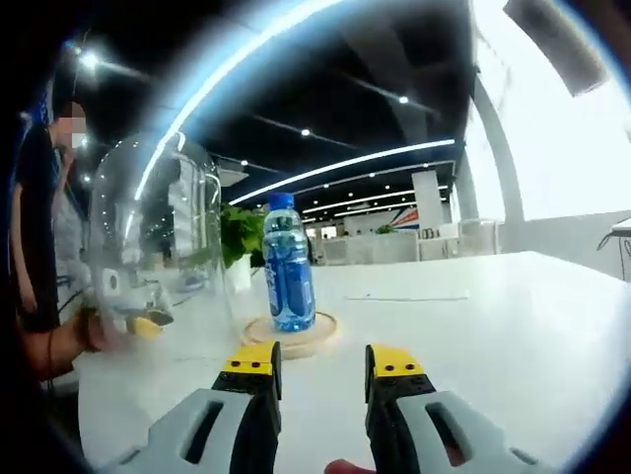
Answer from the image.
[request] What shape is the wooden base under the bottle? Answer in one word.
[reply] Round
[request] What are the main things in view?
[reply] In view are a blue drink bottle, a round wooden base, a clear cover, a green plant, a white table, a person and two gripper fingers.
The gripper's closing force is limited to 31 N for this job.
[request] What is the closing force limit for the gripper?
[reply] 31 N
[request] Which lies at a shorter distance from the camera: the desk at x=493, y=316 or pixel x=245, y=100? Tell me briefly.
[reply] The desk at x=493, y=316, it seems.
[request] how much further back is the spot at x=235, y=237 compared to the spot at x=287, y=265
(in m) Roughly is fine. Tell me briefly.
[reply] Just about 0.3 m.
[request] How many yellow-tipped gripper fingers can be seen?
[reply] There are two yellow-tipped gripper fingers.
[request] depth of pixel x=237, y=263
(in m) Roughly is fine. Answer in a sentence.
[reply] Pixel x=237, y=263 sits about 0.7 m away.
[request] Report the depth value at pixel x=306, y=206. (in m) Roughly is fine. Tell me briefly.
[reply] Somewhere near 5.2 m.
